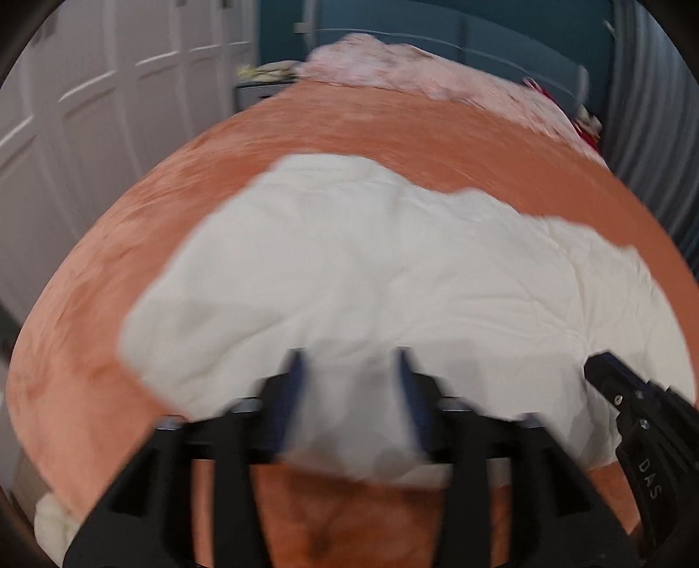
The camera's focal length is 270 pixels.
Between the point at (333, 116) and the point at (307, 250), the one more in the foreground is the point at (307, 250).
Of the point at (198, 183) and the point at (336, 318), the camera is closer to the point at (336, 318).
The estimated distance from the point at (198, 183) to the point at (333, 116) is 42.5 centimetres.
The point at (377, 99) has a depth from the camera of 79.0 centimetres.
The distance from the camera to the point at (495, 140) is 60.4 centimetres.
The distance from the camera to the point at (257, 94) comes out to 133.3 centimetres.
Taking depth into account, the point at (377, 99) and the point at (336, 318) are 94.4 centimetres apart.
